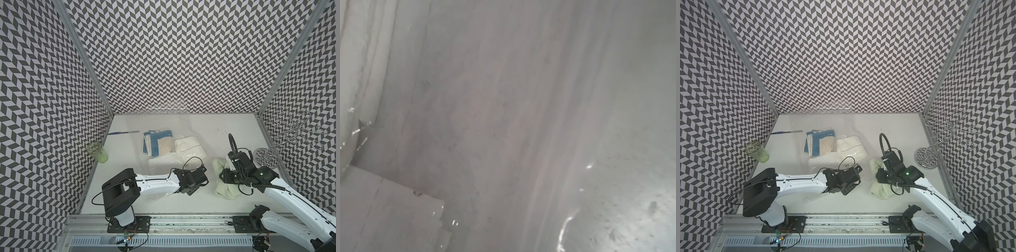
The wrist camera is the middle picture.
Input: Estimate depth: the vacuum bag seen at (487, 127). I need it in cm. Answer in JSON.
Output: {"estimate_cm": 12.2}
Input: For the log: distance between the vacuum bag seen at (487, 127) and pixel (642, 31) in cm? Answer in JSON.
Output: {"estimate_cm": 8.0}
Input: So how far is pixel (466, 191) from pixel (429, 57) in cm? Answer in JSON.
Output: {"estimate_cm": 7.2}
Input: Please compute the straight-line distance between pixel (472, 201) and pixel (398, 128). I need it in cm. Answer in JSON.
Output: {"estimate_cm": 5.9}
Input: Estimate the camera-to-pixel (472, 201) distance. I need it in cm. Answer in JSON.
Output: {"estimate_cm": 12.0}
